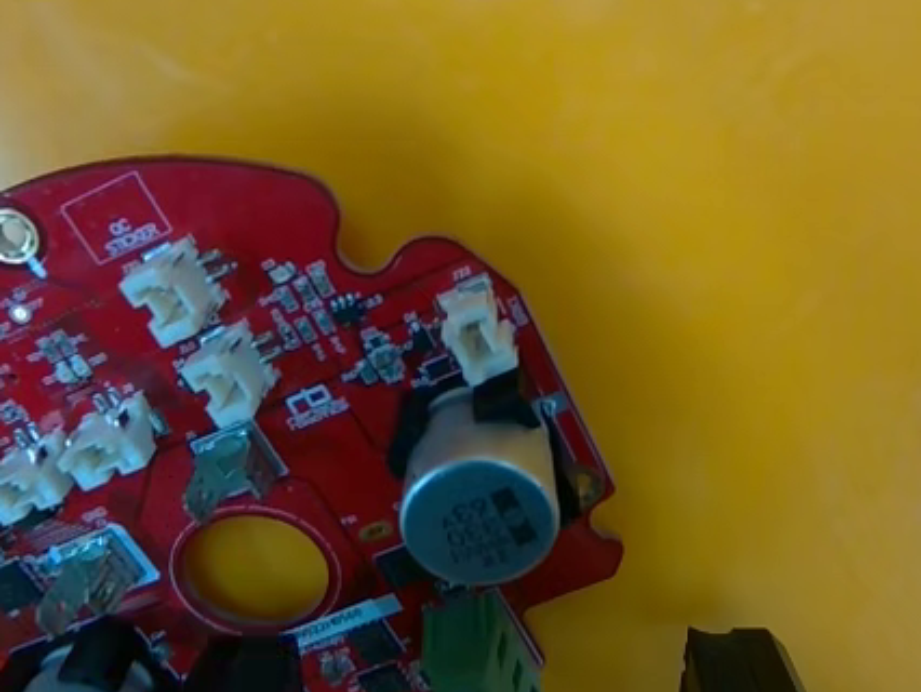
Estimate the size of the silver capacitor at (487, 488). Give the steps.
Actual size ≈ 1.7 cm
Endpoints: (447, 581), (515, 424)
Size in the image = sqrt((515 - 447)^2 + (581 - 424)^2) = 171 px
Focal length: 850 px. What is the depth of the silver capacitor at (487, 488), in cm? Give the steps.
Distance = focal length * actual size / size in the image = 850 * 1.7 / 171 = 8.5 cm
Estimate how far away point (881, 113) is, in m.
0.10
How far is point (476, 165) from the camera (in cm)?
9.9
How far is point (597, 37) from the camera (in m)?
0.10
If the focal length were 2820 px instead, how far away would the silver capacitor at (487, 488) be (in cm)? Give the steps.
Distance = focal length * actual size / size in the image = 2820 * 1.7 / 171 = 28.0 cm
